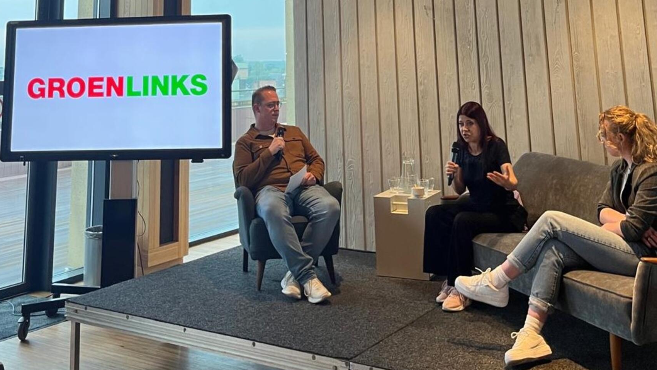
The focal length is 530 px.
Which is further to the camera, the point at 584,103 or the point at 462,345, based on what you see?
the point at 584,103

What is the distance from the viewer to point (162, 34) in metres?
3.37

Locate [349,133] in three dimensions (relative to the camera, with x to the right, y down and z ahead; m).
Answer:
(0.17, -0.41, 4.27)

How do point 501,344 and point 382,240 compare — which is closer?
point 501,344

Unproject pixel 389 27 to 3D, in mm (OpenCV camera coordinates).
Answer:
(462, -1196, 4036)

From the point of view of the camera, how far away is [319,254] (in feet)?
10.6

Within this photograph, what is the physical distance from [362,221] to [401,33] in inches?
58.2

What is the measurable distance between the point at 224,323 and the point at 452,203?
1514mm

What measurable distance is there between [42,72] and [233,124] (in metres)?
2.39

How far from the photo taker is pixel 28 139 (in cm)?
333

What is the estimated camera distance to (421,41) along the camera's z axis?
390 cm

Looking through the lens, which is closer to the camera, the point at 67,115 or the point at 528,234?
the point at 528,234

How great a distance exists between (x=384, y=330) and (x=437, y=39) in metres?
2.25

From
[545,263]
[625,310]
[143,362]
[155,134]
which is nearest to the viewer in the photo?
[625,310]

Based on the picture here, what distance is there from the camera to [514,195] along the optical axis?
9.88ft

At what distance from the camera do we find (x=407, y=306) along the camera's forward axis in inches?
111

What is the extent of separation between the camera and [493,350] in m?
2.24

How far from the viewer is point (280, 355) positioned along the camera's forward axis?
230cm

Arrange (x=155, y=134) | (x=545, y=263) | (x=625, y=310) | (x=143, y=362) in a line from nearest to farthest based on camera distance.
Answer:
(x=625, y=310) < (x=545, y=263) < (x=143, y=362) < (x=155, y=134)

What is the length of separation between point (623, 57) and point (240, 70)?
3688 millimetres

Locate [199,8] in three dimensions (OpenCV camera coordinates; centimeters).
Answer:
(-122, -167, 507)

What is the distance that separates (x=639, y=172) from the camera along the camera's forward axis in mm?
2204

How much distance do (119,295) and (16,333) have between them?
0.77 metres
